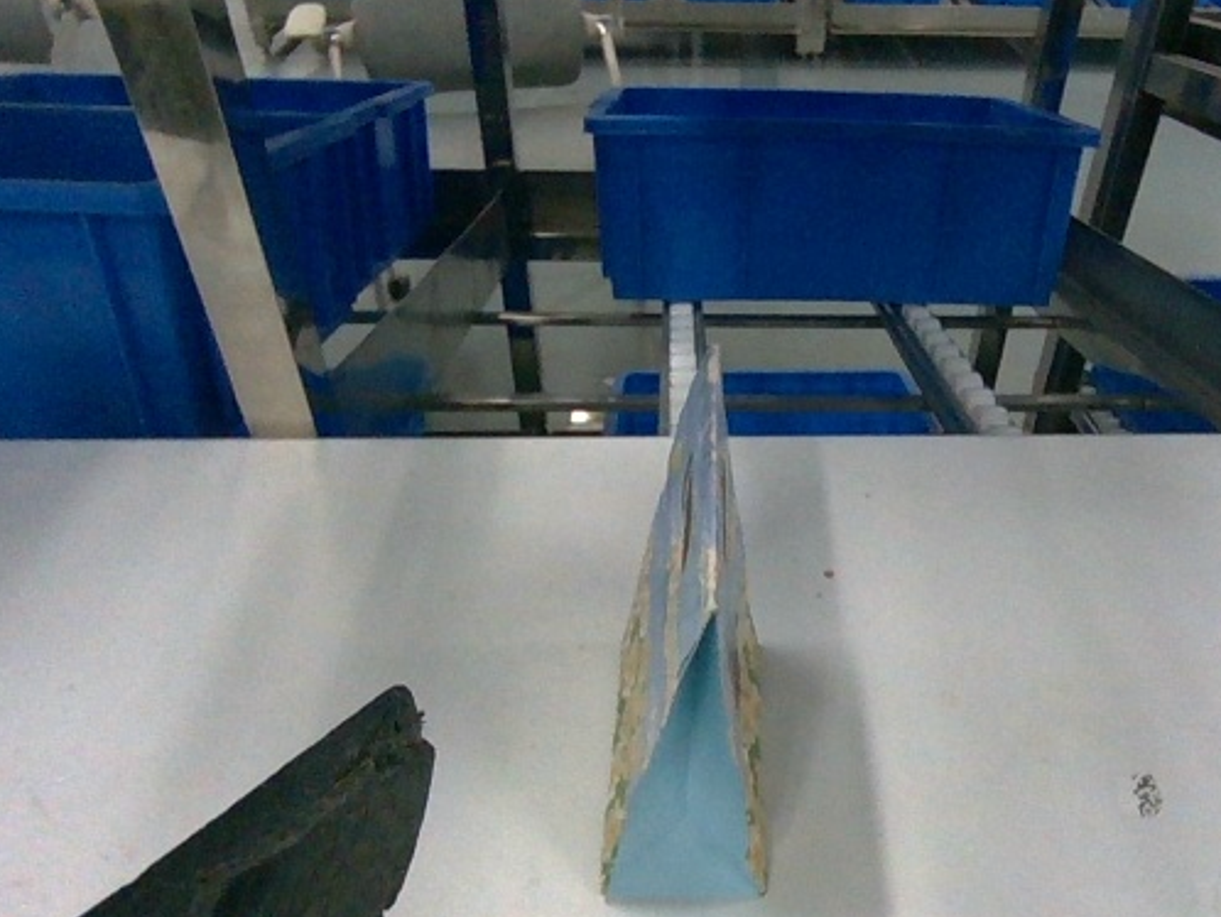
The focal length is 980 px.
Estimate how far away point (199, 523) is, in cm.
48.0
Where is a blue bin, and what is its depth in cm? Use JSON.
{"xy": [736, 192], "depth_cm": 88.4}
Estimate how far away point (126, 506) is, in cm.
48.7
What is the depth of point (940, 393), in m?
0.80
